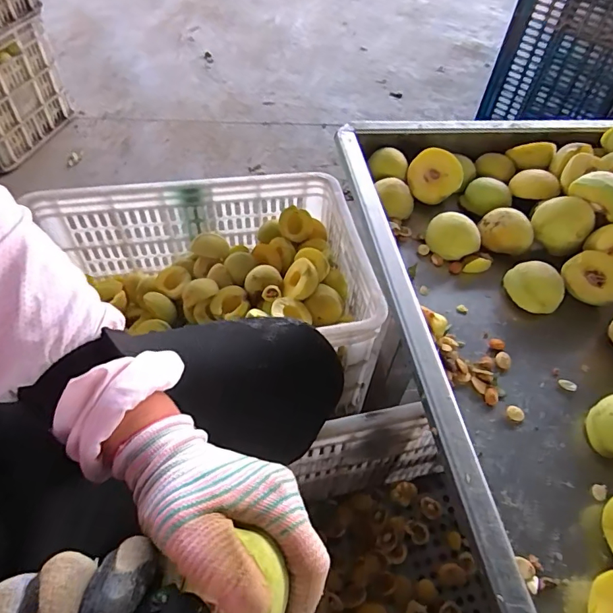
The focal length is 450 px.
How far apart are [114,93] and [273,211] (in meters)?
1.001

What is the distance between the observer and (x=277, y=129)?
1.433m

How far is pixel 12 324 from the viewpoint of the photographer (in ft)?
0.849

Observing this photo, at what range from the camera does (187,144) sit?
4.407 ft

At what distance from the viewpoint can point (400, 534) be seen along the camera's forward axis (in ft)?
2.197

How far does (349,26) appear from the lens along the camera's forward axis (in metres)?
1.904

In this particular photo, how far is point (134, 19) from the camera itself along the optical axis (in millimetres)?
1827

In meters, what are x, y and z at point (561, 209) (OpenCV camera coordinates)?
(0.295, -0.111, 0.515)

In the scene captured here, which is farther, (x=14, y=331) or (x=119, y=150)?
(x=119, y=150)

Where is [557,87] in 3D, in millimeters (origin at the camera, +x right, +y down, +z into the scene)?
(635, -554, 1137)

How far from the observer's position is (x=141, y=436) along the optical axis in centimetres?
26.3

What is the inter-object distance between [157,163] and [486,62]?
1.349 metres

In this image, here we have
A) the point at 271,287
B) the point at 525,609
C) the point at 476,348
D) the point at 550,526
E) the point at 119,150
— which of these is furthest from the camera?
the point at 119,150

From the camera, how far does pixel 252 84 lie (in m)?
1.575

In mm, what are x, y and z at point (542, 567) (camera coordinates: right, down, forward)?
(171, 190, 318)

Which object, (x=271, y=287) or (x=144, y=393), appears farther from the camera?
(x=271, y=287)

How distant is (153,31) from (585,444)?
2028mm

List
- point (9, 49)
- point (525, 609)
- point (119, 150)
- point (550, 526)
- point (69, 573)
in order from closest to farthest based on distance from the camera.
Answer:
point (69, 573) → point (525, 609) → point (550, 526) → point (9, 49) → point (119, 150)

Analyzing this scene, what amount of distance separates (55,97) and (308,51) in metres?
0.924

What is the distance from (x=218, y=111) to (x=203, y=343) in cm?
126.0

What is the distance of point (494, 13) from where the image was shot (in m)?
2.174

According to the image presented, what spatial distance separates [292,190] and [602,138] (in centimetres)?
47.9
